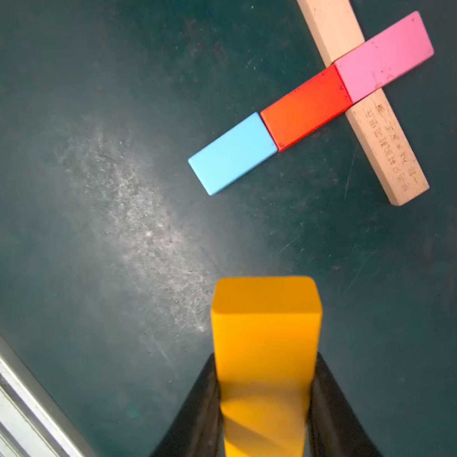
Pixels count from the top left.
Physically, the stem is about 6.0 centimetres in length.
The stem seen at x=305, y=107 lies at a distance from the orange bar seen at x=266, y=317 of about 15.2 centimetres.
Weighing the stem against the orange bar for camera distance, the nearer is the orange bar.
